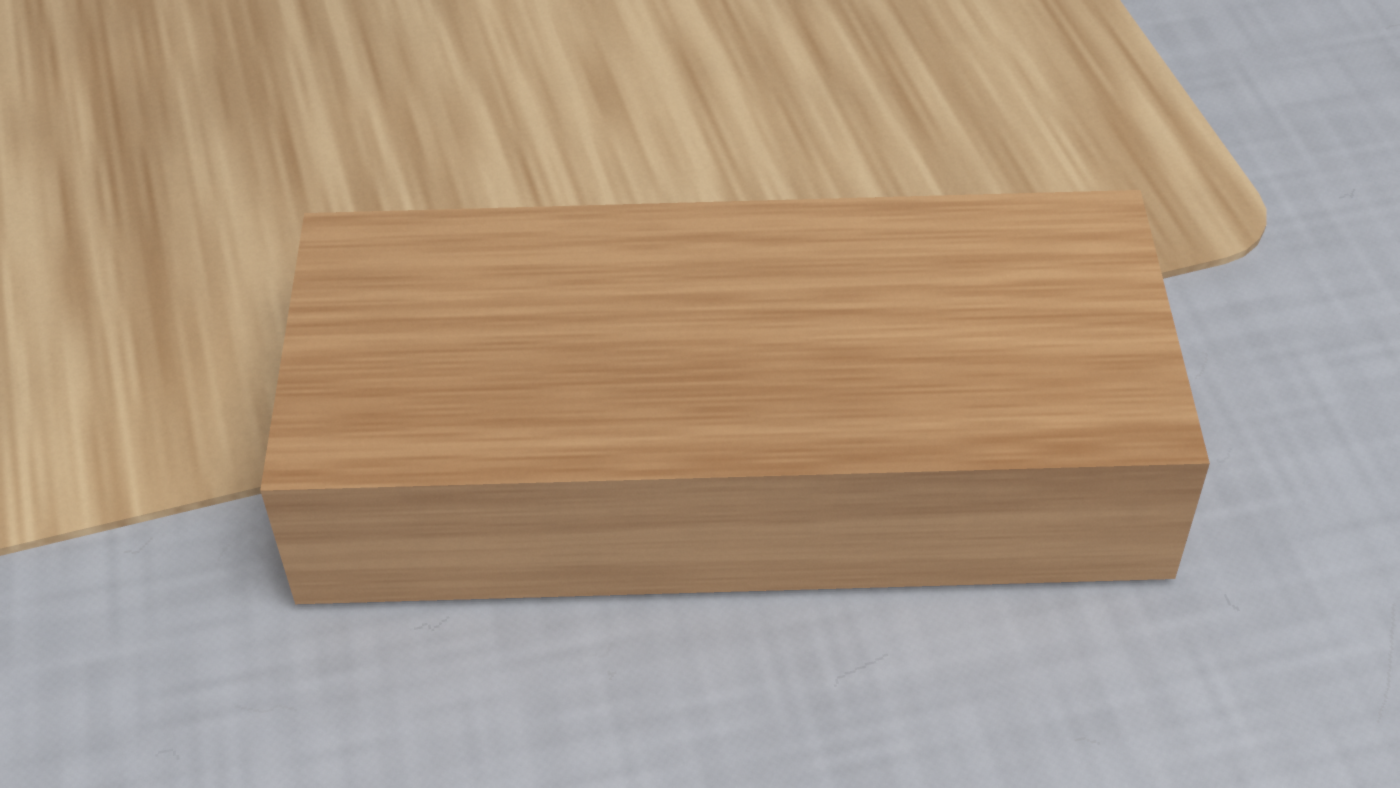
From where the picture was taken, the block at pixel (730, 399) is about 10 inches away.
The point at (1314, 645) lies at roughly 10 inches from the camera.
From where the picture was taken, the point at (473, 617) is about 10 inches away.
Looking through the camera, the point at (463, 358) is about 10 inches away.
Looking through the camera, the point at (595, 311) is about 10 inches away.
